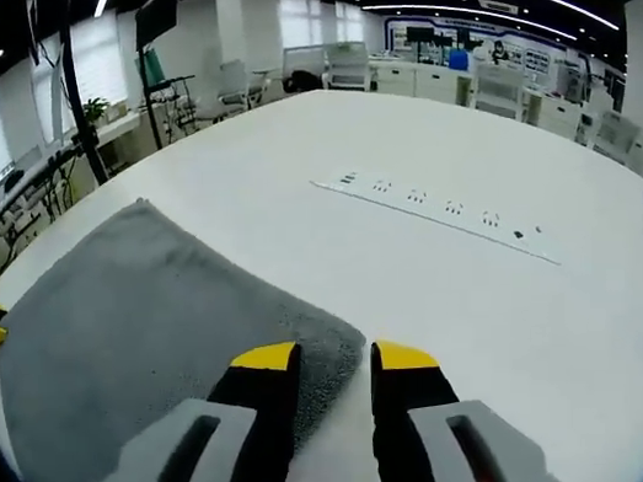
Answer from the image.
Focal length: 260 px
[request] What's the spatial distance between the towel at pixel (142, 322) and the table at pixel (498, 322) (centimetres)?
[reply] roughly 26.8 cm
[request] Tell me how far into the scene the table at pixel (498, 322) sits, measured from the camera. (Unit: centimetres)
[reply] roughly 14.4 cm
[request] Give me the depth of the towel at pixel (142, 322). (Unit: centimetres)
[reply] roughly 16.6 cm
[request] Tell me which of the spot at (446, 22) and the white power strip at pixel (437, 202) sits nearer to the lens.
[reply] the white power strip at pixel (437, 202)
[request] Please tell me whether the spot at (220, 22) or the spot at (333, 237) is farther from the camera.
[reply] the spot at (220, 22)
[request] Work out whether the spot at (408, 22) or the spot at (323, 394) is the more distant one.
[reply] the spot at (408, 22)
